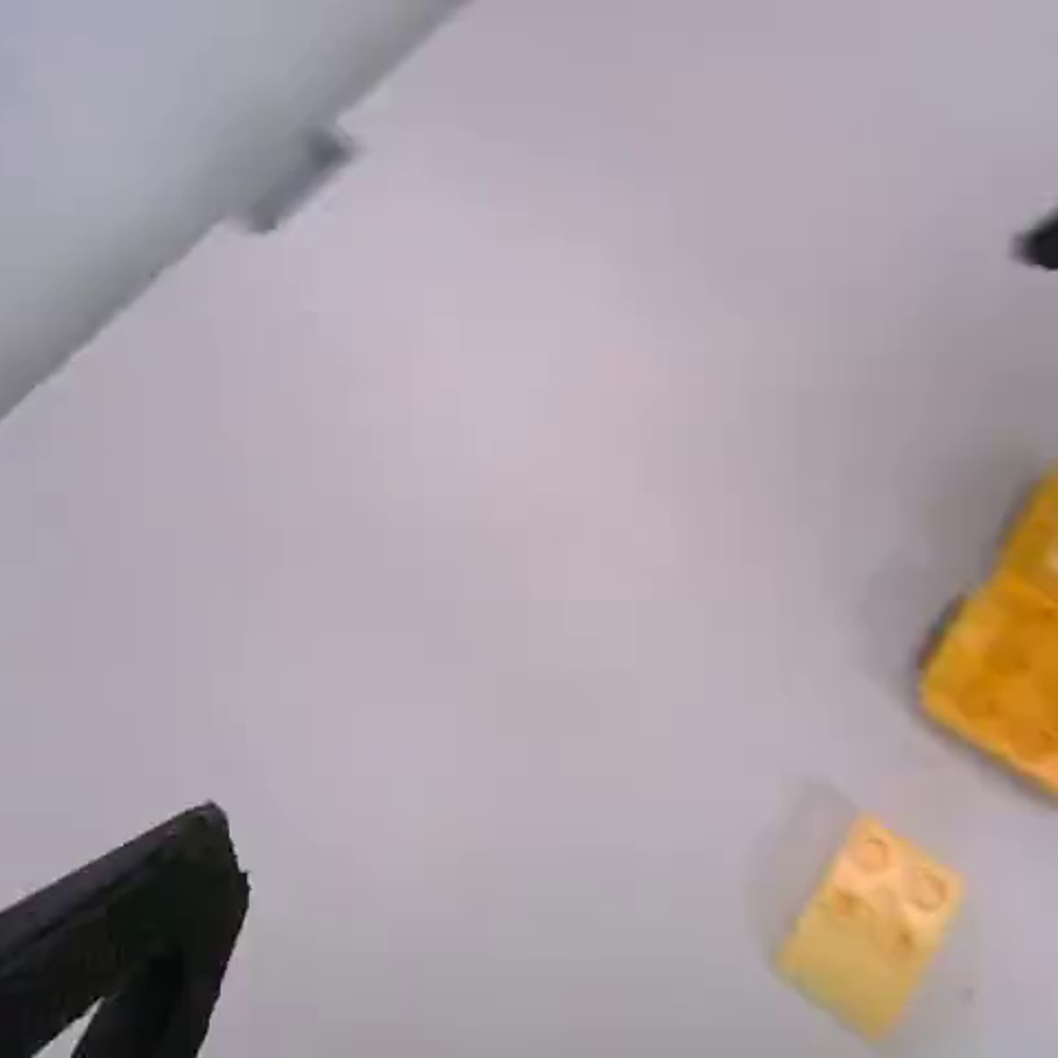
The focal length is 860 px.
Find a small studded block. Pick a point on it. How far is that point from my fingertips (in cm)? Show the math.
Where the fingertips would meet: pixel (657, 849), depth ≈ 9.5 cm
Small studded block: pixel (876, 926), depth ≈ 21.9 cm
Ahead = object depth − fingertip depth = 21.9 − 9.5 = 12.4 cm
Right of the fingertips ≈ 5.7 cm
Down from the fingertips ≈ 6.5 cm
Distance = √(ahead² + right² + down²) = √(12.4² + 5.7² + 6.5²) = 15.1 cm
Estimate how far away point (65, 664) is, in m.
0.321
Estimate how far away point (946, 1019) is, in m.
0.226
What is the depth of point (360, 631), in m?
0.305
